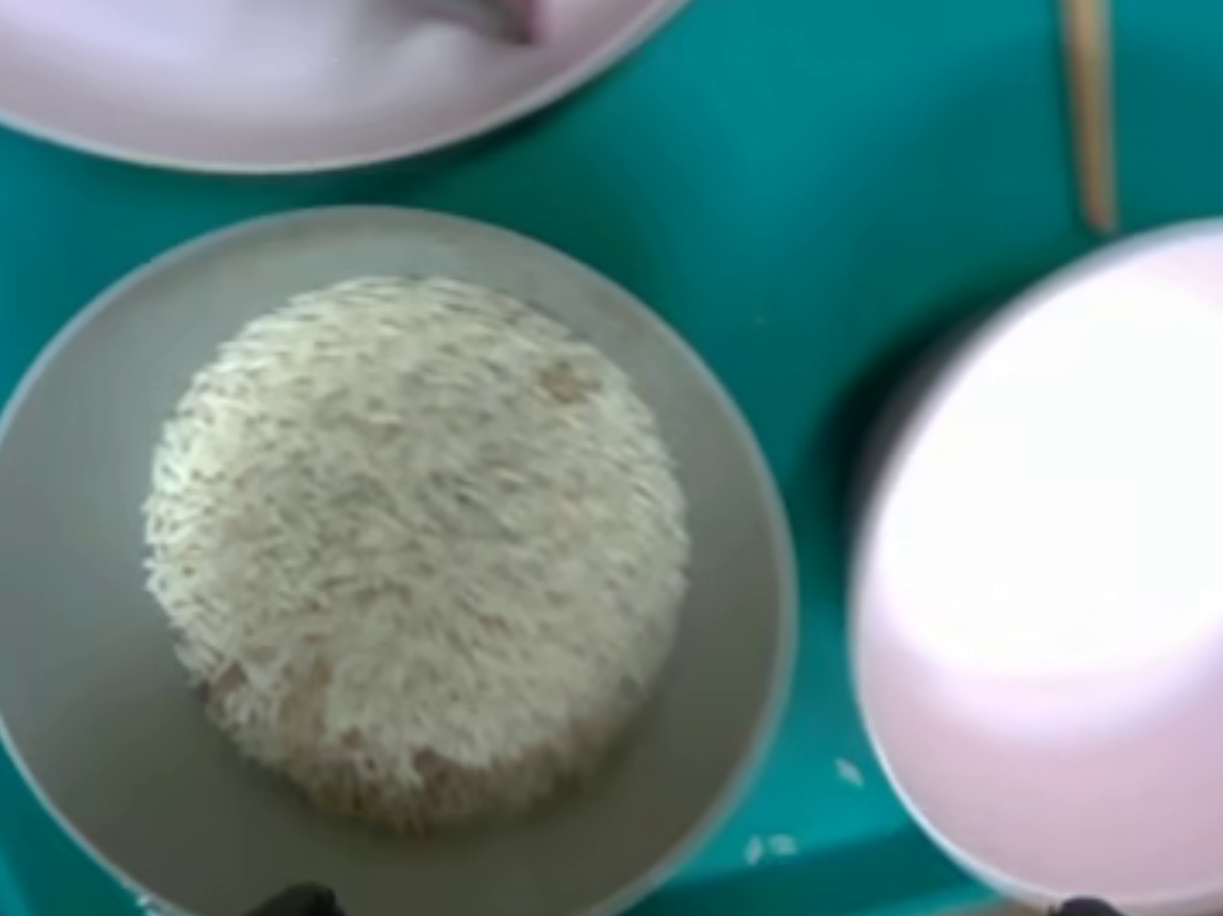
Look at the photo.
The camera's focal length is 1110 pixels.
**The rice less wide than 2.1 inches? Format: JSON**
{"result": false}

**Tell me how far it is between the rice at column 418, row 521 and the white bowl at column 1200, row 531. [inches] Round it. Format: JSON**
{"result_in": 6}

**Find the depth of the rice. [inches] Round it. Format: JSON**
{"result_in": 8}

